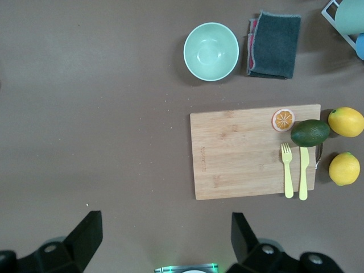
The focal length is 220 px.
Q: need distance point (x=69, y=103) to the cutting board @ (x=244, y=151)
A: 45.9cm.
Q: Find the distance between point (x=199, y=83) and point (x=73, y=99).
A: 31.4cm.
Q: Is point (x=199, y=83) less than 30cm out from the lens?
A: No.
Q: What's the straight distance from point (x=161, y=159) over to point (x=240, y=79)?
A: 28.3cm.
